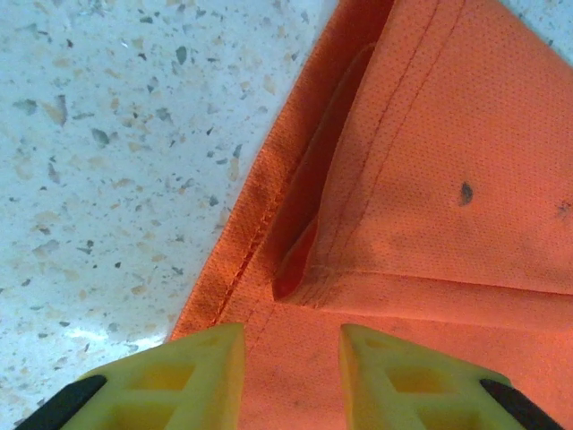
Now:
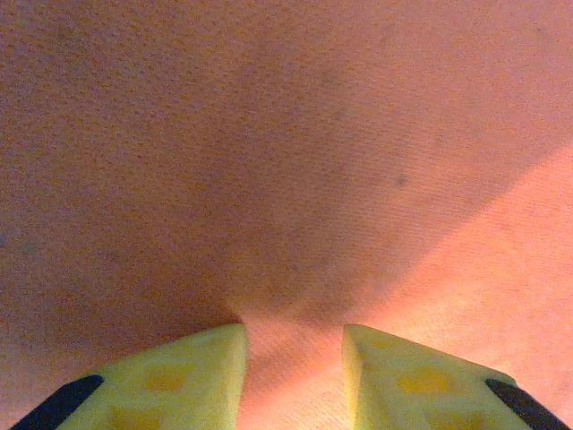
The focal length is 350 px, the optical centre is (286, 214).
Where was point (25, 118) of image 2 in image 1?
out of view
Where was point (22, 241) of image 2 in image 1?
out of view
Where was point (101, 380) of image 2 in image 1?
on the gripper
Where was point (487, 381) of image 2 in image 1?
on the gripper
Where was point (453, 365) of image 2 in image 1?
on the gripper
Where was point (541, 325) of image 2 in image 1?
out of view
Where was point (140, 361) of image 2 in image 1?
on the gripper
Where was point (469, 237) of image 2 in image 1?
out of view
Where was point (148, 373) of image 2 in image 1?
on the gripper
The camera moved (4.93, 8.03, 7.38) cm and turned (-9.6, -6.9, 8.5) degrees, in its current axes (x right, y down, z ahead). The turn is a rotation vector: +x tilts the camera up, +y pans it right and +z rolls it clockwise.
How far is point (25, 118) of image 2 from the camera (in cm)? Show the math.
Match in image 1: out of view, so can't triangulate
Depth by eye ≈ 5.9 cm
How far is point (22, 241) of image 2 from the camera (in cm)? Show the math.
Match in image 1: out of view, so can't triangulate
Depth by eye ≈ 6.7 cm
